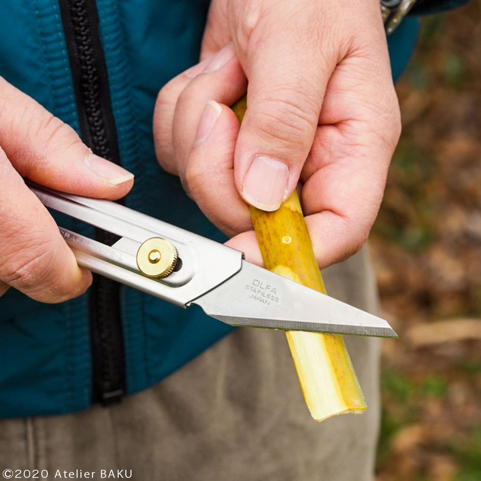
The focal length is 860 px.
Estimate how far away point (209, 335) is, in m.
0.410
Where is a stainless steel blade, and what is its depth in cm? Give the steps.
Position in the image: (285, 307)
Endpoints: (195, 299), (395, 333)
Apparent size = √((395 - 195)² + (333 - 299)²) = 203 px
Physical size ≈ 6.8 cm
Depth = focal length · physical size / apparent size = 860 · 6.8 / 203 = 28.8 cm
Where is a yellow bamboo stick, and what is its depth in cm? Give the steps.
Position in the image: (307, 347)
Endpoints: (242, 99), (338, 412)
Apparent size = √((338 - 242)² + (412 - 99)²) = 327 px
Physical size ≈ 11.0 cm
Depth = focal length · physical size / apparent size = 860 · 11.0 / 327 = 28.9 cm
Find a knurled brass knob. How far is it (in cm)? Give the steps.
Position in the image: (156, 257)
Endpoints: (144, 274), (169, 242)
Apparent size = √((169 - 144)² + (274 - 242)²) = 41 px
Physical size ≈ 1.4 cm
Depth = focal length · physical size / apparent size = 860 · 1.4 / 41 = 29.4 cm
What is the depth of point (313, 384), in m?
0.281
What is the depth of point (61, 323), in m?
0.370
